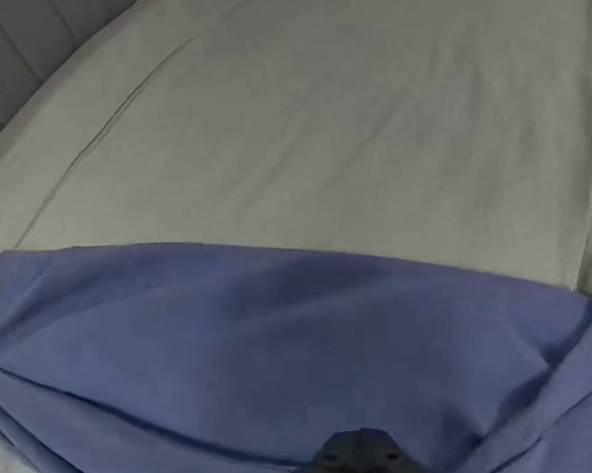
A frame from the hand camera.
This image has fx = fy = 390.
Query: Camera distance of the spot at (318,124)? I need it in cm.
Result: approximately 29 cm
Query: How far is the spot at (360,404) from me, looking through this camera? I need it in cm.
Result: approximately 15 cm
Query: What's the camera's distance to the spot at (204,295)? I need it in cm.
Result: approximately 22 cm
Query: Is the spot at (580,418) more remote from the camera than the spot at (444,103)?
Result: no
Query: Distance, the spot at (204,295) to the spot at (444,103)? I need it in cm.
Result: approximately 21 cm
Query: Let me know how far beyond the spot at (451,414) the spot at (256,295) sits along the viewing direction. I need it in cm.
Result: approximately 7 cm
